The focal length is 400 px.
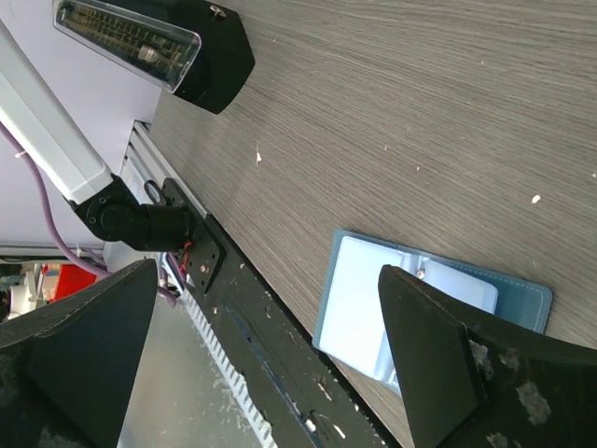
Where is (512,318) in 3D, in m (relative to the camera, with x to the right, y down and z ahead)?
(0.123, 0.055, 0.240)

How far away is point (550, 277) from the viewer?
0.232m

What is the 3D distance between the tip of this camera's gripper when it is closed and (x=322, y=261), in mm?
215

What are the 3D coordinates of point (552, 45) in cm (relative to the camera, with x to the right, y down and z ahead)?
(14.5, -10.3, 24.0)

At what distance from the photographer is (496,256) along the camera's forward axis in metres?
0.254

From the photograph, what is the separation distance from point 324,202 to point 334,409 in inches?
6.97

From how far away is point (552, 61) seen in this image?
239mm

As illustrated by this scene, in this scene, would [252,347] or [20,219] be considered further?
[20,219]

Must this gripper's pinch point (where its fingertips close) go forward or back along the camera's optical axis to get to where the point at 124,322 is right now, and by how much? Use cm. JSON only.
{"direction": "back", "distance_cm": 3.2}

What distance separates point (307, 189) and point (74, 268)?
2.123 ft

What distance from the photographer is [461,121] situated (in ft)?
0.909

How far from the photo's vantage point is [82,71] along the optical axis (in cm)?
63.6

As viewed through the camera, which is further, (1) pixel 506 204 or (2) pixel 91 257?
(2) pixel 91 257

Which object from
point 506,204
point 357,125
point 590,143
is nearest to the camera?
point 590,143

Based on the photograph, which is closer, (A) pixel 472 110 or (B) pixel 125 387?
(B) pixel 125 387

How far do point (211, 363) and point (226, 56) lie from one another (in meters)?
0.359

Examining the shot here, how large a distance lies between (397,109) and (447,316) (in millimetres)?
249

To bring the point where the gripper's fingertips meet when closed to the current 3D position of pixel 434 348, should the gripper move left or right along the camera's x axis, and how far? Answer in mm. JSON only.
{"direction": "right", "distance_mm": 46}

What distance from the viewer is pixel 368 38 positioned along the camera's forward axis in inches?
13.38

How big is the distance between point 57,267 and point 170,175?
403 mm

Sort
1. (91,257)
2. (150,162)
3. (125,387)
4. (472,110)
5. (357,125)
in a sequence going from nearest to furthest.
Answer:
(125,387), (472,110), (357,125), (150,162), (91,257)

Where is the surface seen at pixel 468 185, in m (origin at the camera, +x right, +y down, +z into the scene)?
(0.110, -0.025, 0.270)

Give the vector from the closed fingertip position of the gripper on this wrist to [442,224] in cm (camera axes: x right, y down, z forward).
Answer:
(11.1, -1.7, 13.2)

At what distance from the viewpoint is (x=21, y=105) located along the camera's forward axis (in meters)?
0.359

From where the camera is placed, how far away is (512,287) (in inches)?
9.49

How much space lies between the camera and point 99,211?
430 millimetres

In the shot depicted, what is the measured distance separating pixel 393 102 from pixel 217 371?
1.145 feet
